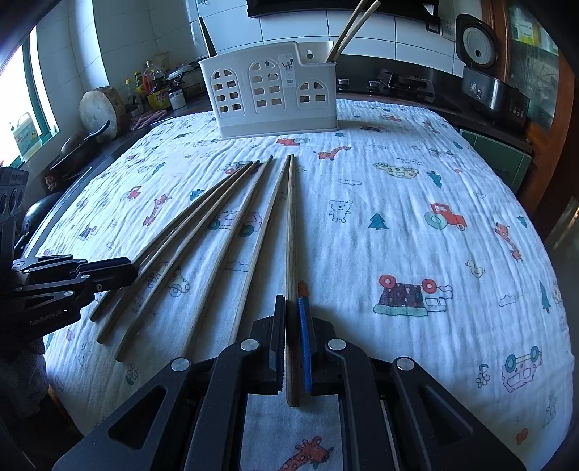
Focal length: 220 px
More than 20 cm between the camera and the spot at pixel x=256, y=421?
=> Nope.
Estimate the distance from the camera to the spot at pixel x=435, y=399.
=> About 4.5 cm.
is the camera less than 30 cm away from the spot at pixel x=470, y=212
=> Yep.
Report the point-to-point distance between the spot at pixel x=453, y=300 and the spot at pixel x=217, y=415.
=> Roughly 14.7 cm in a straight line.
